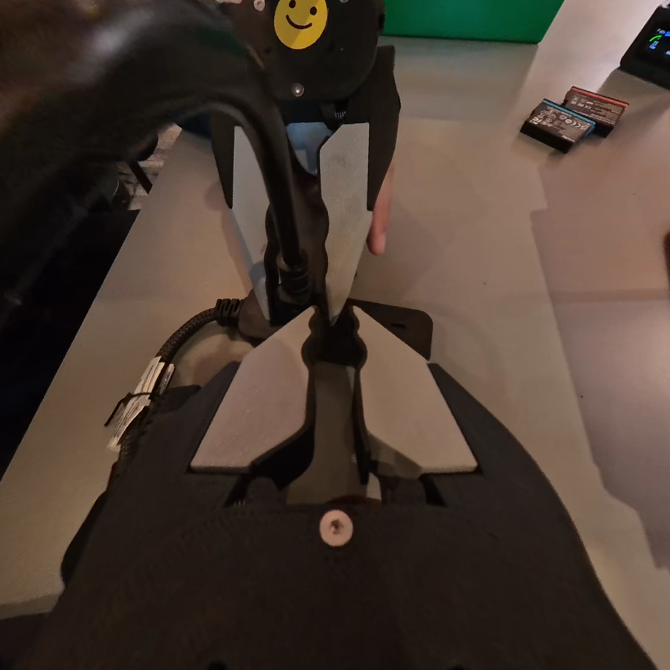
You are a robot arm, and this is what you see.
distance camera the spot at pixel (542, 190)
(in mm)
About 251 mm
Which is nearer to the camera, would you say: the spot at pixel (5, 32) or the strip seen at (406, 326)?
The spot at pixel (5, 32)
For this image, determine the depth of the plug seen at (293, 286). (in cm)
About 13.8 cm
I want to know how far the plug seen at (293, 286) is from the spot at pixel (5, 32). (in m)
About 0.107 m
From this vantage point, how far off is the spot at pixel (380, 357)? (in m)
About 0.098 m
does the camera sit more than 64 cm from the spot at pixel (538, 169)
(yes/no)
No
